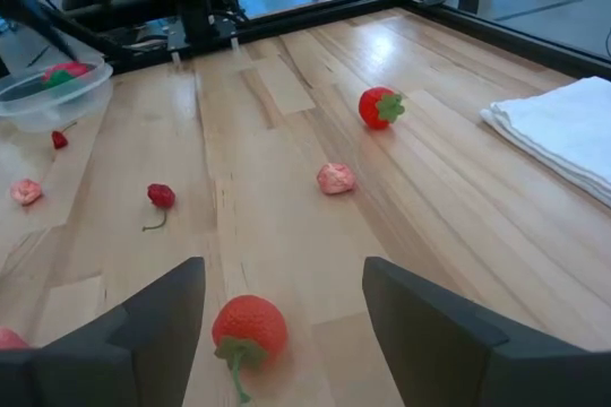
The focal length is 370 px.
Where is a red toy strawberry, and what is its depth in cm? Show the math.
Pixel: (379, 103)
Edge pixels: (368, 90), (393, 121)
Size in pixels = √((393 − 368)² + (121 − 90)²) = 40 px
Real size ≈ 3.8 cm
Distance from the camera = focal length × real size / size in pixels = 370 × 3.8 / 40 = 35.1 cm
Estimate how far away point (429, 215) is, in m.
0.26
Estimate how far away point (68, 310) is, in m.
0.26
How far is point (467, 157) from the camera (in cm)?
30.4
